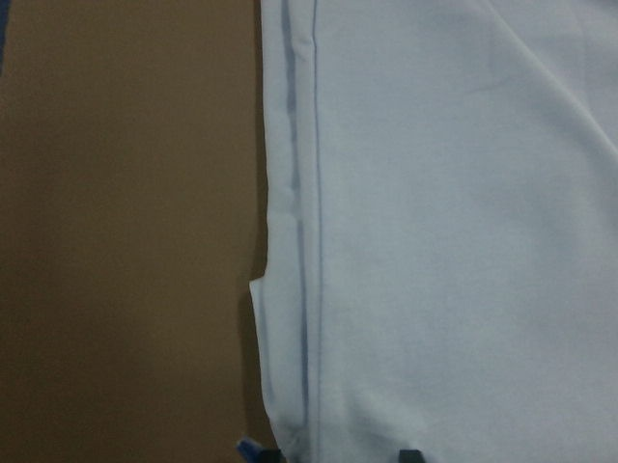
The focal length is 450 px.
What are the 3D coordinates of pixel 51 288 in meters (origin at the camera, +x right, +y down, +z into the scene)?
(-0.097, 0.021, 0.169)

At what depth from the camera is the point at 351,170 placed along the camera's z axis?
192 millimetres

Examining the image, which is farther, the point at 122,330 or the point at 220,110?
the point at 220,110

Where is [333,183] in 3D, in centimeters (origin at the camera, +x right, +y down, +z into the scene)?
(1.0, -2.1, 18.9)

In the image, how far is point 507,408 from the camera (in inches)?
6.92

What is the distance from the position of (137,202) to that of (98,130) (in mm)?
35

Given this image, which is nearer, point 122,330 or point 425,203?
point 122,330

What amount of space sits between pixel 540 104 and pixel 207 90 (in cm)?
15.3

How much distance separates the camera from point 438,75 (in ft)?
0.680

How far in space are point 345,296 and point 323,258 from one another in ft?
0.058

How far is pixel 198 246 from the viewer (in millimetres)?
179

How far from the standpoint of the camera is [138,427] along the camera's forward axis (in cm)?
16.2

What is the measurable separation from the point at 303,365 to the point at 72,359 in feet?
0.278

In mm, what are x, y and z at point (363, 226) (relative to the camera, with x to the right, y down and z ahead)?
(22, -3, 186)

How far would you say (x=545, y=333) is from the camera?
185mm

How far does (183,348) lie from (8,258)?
0.247 feet

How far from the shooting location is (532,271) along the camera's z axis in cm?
19.0

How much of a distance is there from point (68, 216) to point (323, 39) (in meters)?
0.134

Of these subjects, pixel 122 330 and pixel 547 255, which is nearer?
pixel 122 330

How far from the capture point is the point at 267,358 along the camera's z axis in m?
0.170

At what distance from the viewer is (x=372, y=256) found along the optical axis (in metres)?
0.184
